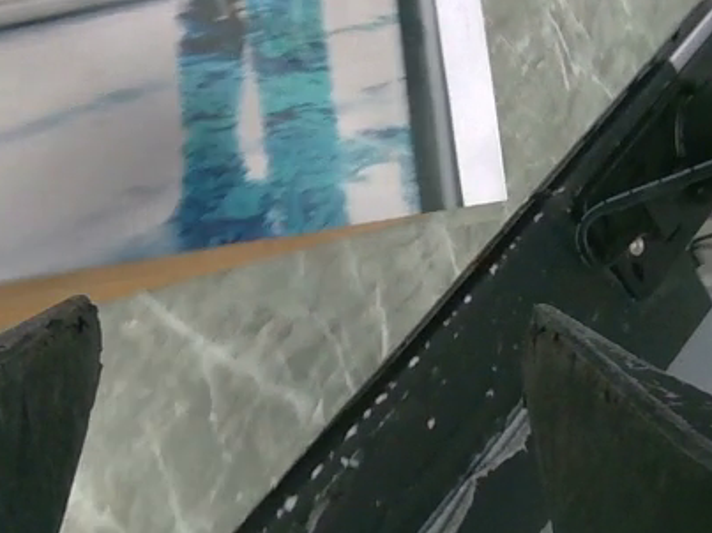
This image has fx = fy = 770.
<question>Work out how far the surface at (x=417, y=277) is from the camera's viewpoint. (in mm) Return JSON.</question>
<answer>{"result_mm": 348}</answer>
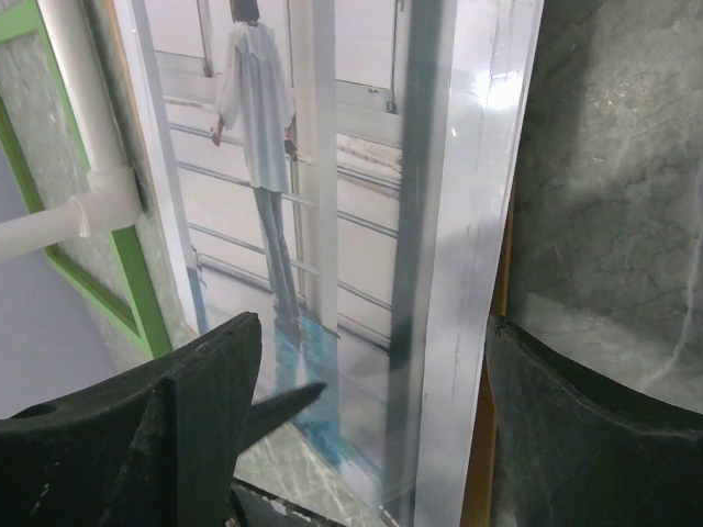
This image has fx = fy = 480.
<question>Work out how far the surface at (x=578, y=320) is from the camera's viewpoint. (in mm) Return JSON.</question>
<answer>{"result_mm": 146}</answer>
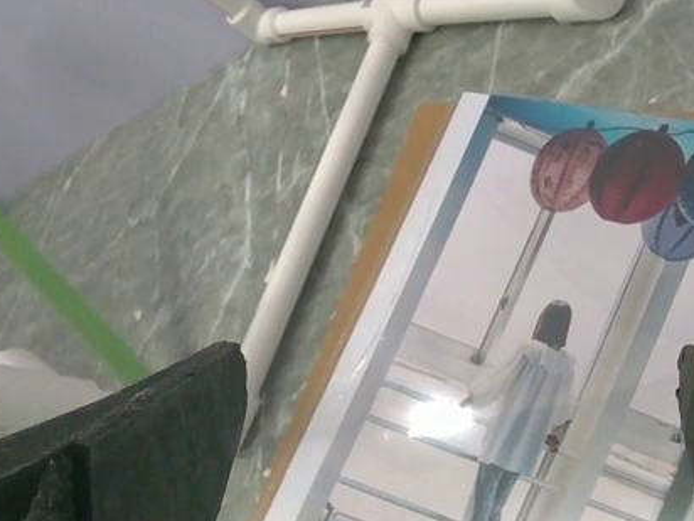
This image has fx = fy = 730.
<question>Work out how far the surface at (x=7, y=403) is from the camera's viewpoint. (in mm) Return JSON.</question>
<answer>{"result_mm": 448}</answer>
